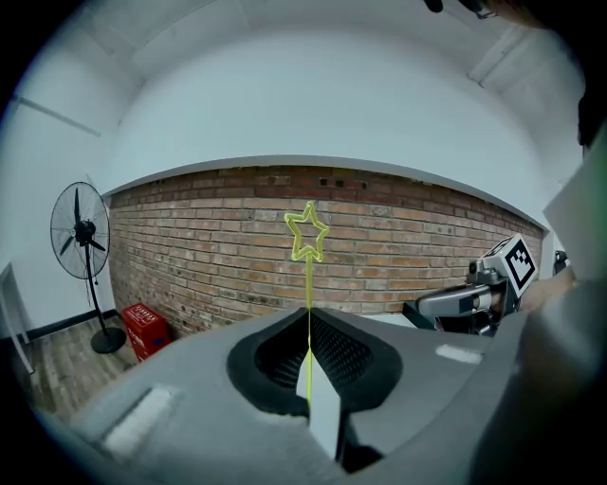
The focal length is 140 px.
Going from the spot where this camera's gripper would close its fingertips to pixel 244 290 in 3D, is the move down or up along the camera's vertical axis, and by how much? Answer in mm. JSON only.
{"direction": "down", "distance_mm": 197}

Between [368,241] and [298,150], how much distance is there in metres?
0.49

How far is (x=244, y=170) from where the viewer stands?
2.152 ft

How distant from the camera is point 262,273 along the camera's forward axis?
65.5cm

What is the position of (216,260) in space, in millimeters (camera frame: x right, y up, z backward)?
(-459, -107, -672)

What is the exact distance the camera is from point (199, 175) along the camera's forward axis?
67.5 cm

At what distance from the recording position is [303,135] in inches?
19.46

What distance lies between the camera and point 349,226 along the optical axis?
629mm

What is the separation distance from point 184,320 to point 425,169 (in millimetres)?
1560

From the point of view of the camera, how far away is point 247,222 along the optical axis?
25.94 inches

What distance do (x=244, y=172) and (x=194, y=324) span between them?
0.96 m

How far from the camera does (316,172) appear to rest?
0.63 meters

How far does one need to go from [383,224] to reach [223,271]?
2.697ft

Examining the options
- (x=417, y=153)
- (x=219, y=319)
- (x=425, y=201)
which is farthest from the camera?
(x=219, y=319)

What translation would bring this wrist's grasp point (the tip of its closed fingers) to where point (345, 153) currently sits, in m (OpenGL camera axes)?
(0.147, 0.384, -0.375)

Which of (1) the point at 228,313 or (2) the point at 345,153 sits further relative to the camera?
(1) the point at 228,313

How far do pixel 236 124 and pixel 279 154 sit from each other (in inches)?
11.50

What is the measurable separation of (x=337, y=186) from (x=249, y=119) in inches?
20.06

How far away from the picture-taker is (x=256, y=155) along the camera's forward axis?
509 mm

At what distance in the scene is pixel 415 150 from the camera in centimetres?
46.2

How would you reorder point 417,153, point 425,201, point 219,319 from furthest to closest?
point 219,319
point 425,201
point 417,153

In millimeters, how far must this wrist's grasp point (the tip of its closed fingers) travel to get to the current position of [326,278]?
547

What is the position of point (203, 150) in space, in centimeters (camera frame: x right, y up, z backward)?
(-48.0, 42.9, -52.5)

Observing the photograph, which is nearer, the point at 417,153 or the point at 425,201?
the point at 417,153

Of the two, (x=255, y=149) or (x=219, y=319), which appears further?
(x=219, y=319)

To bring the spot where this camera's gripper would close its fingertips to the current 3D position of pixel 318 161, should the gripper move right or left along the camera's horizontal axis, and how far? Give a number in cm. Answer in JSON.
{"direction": "right", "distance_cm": 4.6}

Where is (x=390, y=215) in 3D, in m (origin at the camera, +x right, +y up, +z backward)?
(0.403, 0.119, -0.614)
